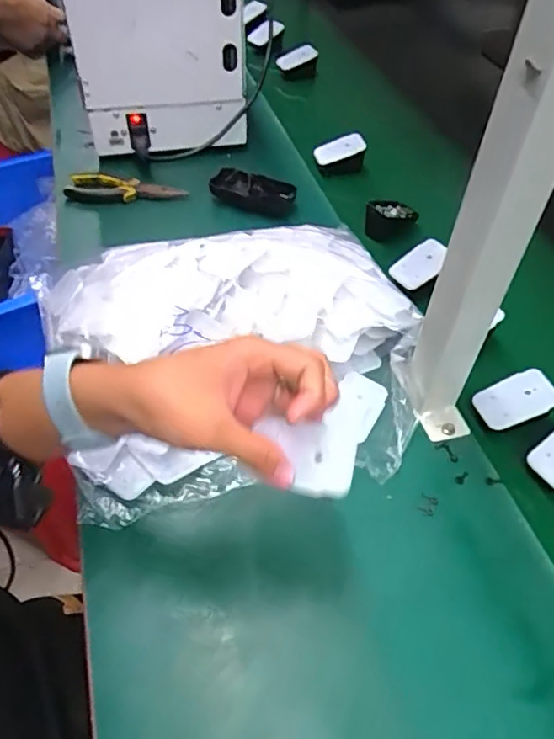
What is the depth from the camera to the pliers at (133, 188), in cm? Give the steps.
Edge pixels: (63, 191), (187, 191)
Physical span across the line of sight ≈ 16.4 cm
Span in the image = 187 - 63 = 124 px
Focal length ≈ 570 px
Distance from the camera = focal length × physical span / span in the image = 570 × 16.4 / 124 = 75.4 cm
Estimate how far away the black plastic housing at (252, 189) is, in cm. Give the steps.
Edge pixels: (208, 182), (294, 203)
Physical span across the line of sight ≈ 11.5 cm
Span in the image = √((294 - 208)² + (203 - 182)²) = 89 px
Distance from the camera = focal length × physical span / span in the image = 570 × 11.5 / 89 = 73.7 cm
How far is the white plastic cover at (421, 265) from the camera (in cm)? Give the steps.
Edge pixels: (398, 284), (445, 246)
Physical span across the line of sight ≈ 6.8 cm
Span in the image = √((445 - 398)² + (284 - 246)²) = 60 px
Distance from the camera = focal length × physical span / span in the image = 570 × 6.8 / 60 = 64.6 cm
